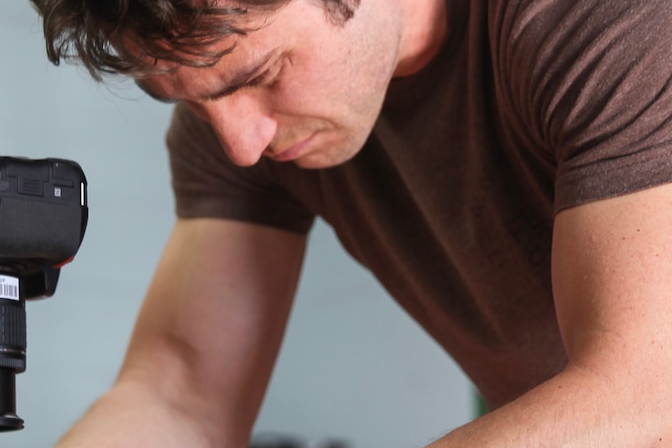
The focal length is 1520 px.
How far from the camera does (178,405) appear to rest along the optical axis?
1217mm

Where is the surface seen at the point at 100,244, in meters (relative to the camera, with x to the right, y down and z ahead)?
(-0.65, 0.06, 4.17)

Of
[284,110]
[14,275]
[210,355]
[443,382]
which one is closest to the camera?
[14,275]

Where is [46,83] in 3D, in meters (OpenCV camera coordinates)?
(-0.80, -0.39, 4.22)

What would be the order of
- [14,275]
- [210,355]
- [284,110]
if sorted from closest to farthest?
[14,275], [284,110], [210,355]

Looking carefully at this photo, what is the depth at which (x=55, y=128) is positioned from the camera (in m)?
4.19

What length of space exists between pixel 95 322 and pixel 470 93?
3.15 m

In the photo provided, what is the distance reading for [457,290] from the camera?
1221mm

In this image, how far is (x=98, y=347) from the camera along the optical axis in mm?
4132

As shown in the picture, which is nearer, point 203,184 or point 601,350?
point 601,350

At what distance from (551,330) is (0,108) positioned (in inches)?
125

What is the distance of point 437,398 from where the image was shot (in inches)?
143

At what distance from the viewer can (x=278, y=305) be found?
51.3 inches

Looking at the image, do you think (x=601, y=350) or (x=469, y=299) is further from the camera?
(x=469, y=299)

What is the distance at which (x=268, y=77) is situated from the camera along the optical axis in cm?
101

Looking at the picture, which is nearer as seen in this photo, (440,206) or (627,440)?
(627,440)

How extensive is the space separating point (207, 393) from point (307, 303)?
286 centimetres

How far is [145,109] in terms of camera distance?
14.3 feet

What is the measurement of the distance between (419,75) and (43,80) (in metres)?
3.20

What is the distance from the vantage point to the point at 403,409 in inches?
148

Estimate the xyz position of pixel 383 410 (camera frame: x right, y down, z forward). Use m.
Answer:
(0.12, 0.47, 3.83)

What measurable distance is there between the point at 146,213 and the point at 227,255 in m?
3.05

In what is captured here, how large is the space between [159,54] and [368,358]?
2.98 meters
